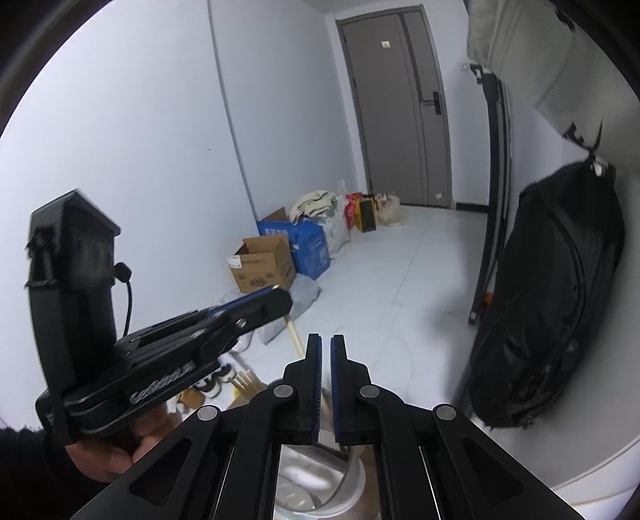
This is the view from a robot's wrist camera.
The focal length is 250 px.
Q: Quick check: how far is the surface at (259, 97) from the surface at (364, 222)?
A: approximately 1157 mm
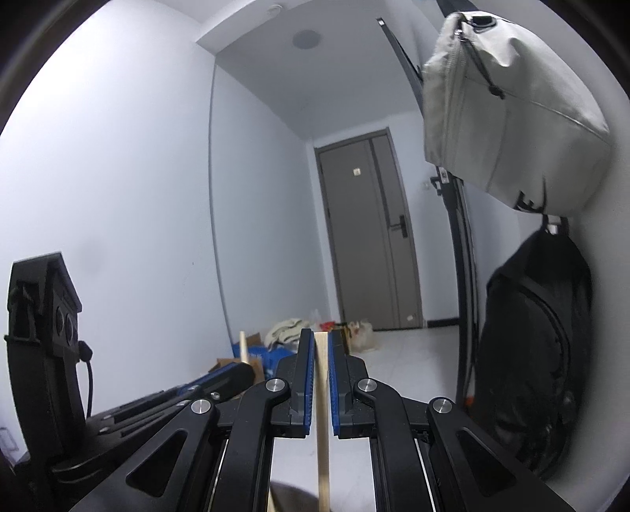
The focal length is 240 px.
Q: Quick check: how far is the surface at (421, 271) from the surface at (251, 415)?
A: approximately 2282 mm
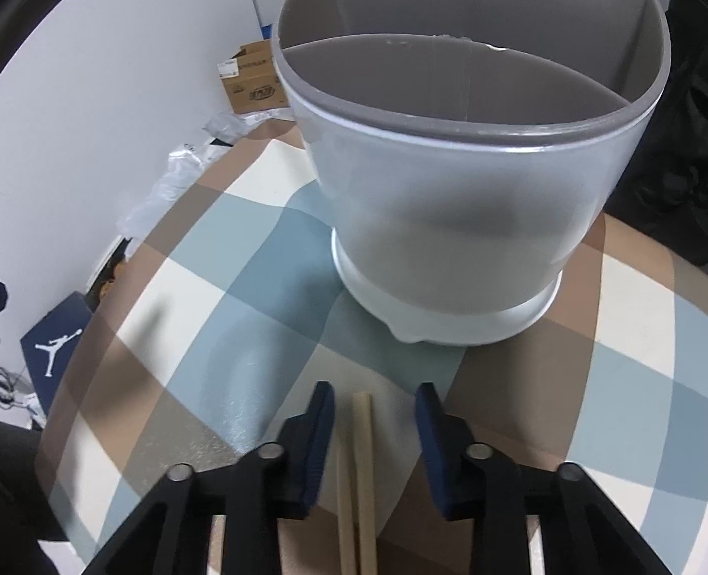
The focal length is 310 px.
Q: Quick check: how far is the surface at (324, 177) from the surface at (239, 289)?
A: approximately 100 mm
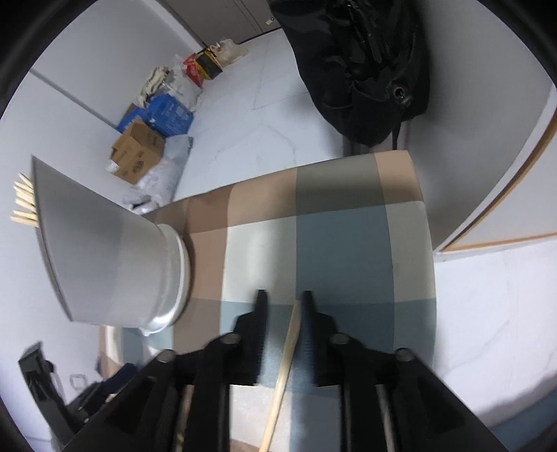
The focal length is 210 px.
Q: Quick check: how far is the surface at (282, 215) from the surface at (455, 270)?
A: approximately 539 mm
